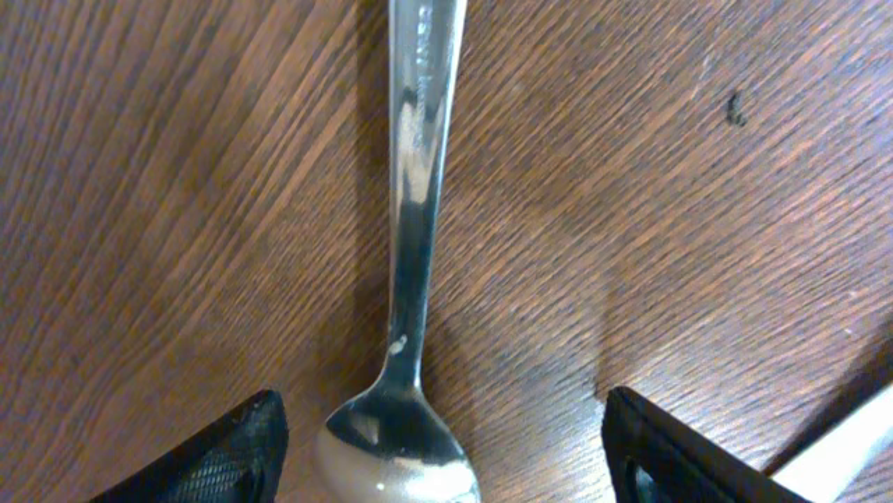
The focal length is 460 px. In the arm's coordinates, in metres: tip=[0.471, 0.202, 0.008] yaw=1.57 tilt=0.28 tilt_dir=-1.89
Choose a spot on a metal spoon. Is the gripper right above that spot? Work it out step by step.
Metal spoon: pixel (392, 458)
Going straight down, the gripper lands at: (442, 413)
Error right in the image ≈ -0.009 m
Error up in the image ≈ -0.009 m
Image right, in the arm's axes = (cos(yaw), sin(yaw)) = (cos(1.57), sin(1.57)) = (0.001, 1.000)
Image up, in the arm's axes = (-sin(yaw), cos(yaw)) = (-1.000, 0.001)
Move = error right × image right + error up × image up = -0.009 × (0.001, 1.000) + (-0.009) × (-1.000, 0.001) = (0.009, -0.009) m
Goal = tip + move = (0.471, 0.202) + (0.009, -0.009) = (0.480, 0.193) m
Length of the move = √(0.009² + (-0.009)²) = 0.013 m
Lined up (within 0.02 m)? 0.013 < 0.02, so yes
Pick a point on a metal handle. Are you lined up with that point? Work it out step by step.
Metal handle: pixel (426, 20)
Going straight down, the gripper lands at: (442, 413)
Error right in the image ≈ -0.006 m
Error up in the image ≈ 0.075 m
Image right, in the arm's axes = (cos(yaw), sin(yaw)) = (cos(1.57), sin(1.57)) = (0.001, 1.000)
Image up, in the arm's axes = (-sin(yaw), cos(yaw)) = (-1.000, 0.001)
Move = error right × image right + error up × image up = -0.006 × (0.001, 1.000) + 0.075 × (-1.000, 0.001) = (-0.075, -0.006) m
Goal = tip + move = (0.471, 0.202) + (-0.075, -0.006) = (0.396, 0.196) m
Length of the move = √((-0.075)² + (-0.006)²) = 0.075 m
Lined up (within 0.02 m)? 0.075 ≥ 0.02, so no
